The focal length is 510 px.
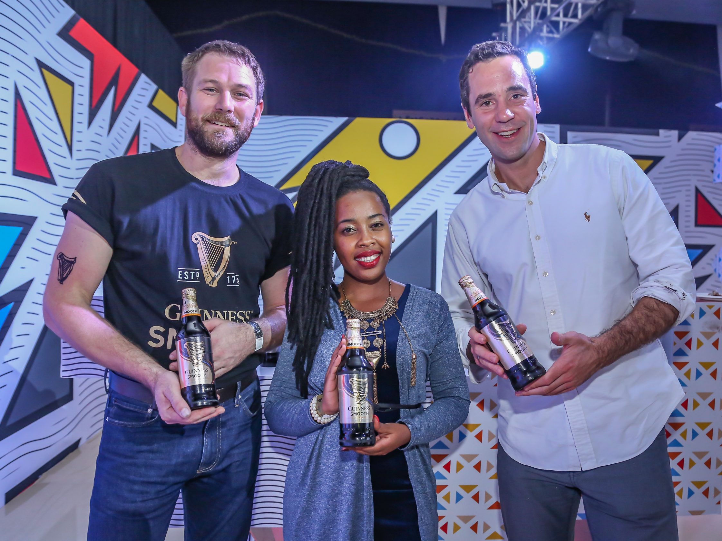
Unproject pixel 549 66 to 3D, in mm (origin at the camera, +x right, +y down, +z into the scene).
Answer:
(2279, -2467, 6169)

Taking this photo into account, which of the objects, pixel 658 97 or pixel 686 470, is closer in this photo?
pixel 686 470

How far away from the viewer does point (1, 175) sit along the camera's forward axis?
113 inches

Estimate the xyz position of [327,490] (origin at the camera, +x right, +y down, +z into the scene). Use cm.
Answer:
(-8, 55, 128)

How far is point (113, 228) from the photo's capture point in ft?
4.60

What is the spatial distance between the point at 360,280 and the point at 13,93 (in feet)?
8.91

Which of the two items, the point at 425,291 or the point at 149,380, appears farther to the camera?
the point at 425,291

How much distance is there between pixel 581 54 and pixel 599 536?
6.26 m

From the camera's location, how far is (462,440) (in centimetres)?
200

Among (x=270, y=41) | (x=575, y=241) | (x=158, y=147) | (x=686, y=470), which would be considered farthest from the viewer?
(x=270, y=41)

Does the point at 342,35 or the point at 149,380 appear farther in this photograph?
the point at 342,35

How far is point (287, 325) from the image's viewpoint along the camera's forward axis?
58.1 inches

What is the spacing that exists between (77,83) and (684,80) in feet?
21.7

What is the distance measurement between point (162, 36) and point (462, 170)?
10.9 feet

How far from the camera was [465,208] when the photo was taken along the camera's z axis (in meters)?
1.62

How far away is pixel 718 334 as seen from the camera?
2233 millimetres

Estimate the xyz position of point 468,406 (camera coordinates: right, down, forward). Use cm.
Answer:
(29, 37, 139)

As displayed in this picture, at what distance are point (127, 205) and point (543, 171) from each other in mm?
1189

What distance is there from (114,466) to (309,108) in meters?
5.19

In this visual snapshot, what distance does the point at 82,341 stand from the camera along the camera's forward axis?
1.29 m

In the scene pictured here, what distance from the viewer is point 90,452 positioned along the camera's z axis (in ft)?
12.2

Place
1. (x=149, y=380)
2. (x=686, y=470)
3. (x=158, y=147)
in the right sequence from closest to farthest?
(x=149, y=380) < (x=686, y=470) < (x=158, y=147)

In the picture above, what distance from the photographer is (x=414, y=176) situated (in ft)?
16.8
